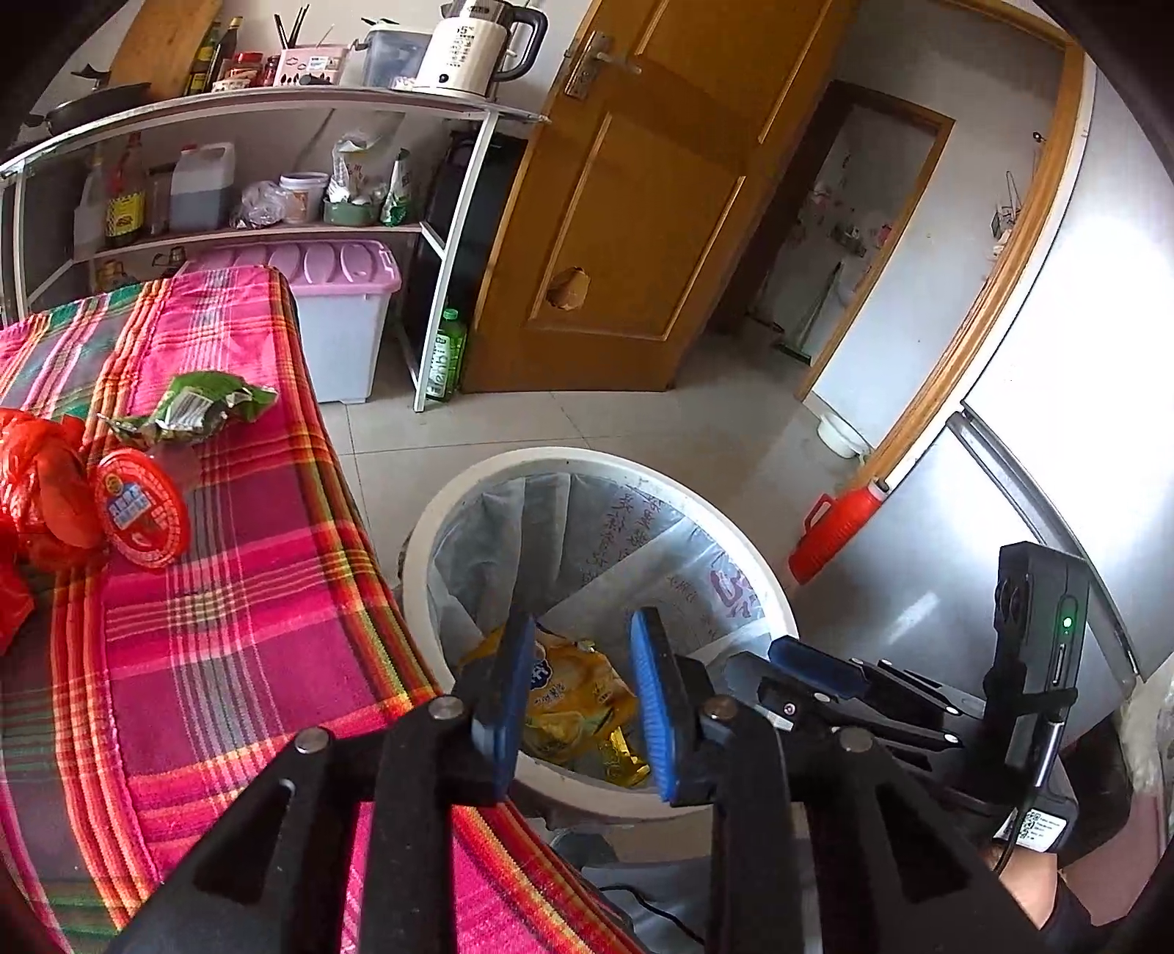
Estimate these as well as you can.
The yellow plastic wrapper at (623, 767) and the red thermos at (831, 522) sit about 90.6 centimetres from each other.
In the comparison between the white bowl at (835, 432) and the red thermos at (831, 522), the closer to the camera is the red thermos.
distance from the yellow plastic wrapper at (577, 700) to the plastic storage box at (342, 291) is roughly 85.0 centimetres
